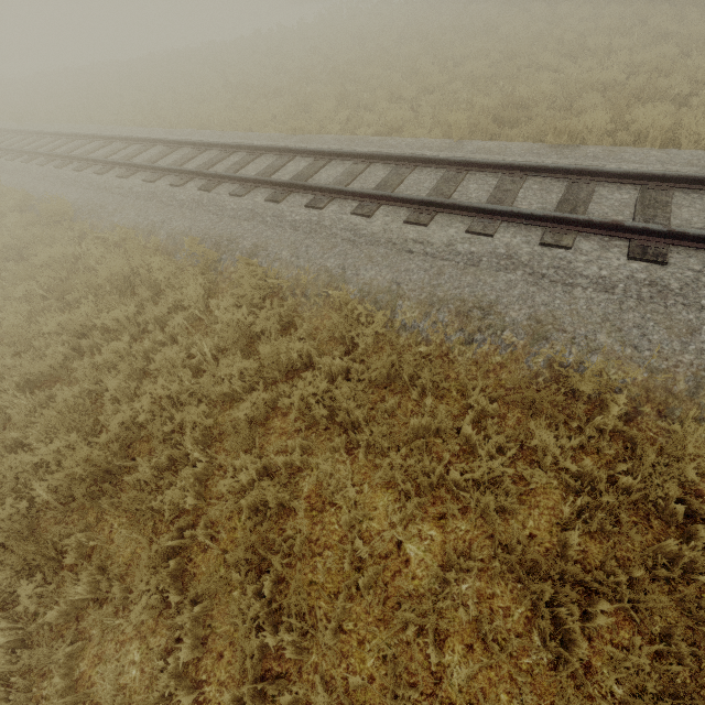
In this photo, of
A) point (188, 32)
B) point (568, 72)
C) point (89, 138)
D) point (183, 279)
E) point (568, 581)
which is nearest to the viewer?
point (568, 581)

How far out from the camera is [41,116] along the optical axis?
18.3m

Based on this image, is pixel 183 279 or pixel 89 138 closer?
pixel 183 279

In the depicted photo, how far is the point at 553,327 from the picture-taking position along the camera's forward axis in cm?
437

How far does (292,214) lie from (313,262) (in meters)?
1.60

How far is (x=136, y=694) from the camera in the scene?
10.4 ft

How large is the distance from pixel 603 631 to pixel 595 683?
37 centimetres

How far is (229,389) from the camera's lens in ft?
16.4

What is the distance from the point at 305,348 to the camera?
510 centimetres

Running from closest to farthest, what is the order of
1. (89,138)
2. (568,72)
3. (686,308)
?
(686,308) → (568,72) → (89,138)

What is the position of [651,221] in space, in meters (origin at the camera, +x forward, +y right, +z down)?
(4.97, 4.22, -1.84)

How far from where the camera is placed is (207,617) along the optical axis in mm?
3451

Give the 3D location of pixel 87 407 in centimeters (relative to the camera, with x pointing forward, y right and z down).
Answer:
(482, -362, 75)

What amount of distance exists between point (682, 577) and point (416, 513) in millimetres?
2296

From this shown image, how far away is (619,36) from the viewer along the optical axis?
11.7 meters

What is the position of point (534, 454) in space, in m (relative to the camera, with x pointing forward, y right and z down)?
(3.94, 2.04, 1.14)

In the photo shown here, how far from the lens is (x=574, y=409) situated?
4078 millimetres

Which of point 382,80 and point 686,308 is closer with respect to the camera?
point 686,308

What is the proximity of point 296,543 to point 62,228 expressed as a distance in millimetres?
10216

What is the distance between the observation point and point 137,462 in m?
4.46

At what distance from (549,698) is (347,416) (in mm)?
2923

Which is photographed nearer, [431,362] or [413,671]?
[413,671]
